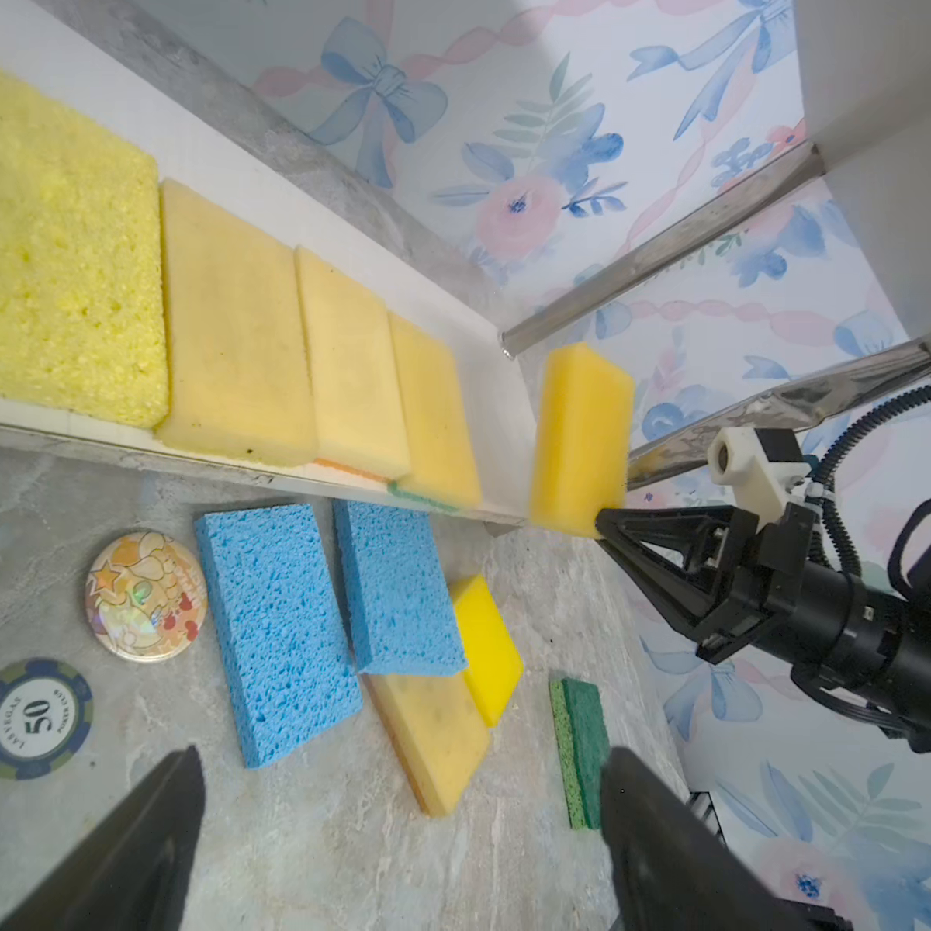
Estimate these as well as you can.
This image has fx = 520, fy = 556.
please estimate depth for the metal post @ <797, 166>
A rough figure will do. Don't use digits. Three hundred eighty-six millimetres
How big is the orange-yellow sponge @ <586, 385> along its longest side? A rough figure will do. Don't use digits. One hundred twenty-two millimetres
From the camera's point of view, is the blue poker chip or the orange-yellow sponge @ <586, 385> farther away? The orange-yellow sponge
What is the true 3D distance from the blue poker chip @ <32, 715> to the metal post @ <797, 166>? A rough figure will do. Don't use digits. Five hundred sixty-one millimetres
